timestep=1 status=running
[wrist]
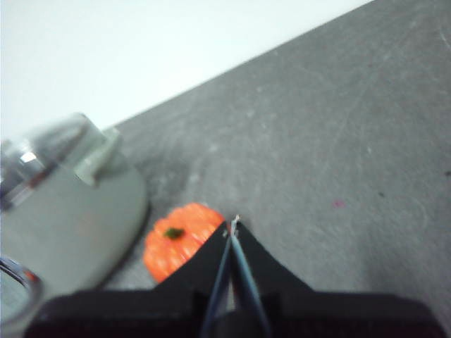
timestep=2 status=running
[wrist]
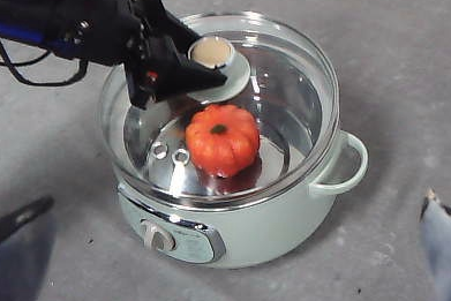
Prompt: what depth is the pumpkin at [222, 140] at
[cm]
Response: 53.5 cm.

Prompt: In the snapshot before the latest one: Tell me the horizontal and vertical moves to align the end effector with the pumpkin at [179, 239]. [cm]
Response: Left: 4.5 cm, down: 8.6 cm.

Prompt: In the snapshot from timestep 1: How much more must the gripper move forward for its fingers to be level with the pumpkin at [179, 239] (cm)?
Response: 11.9 cm.

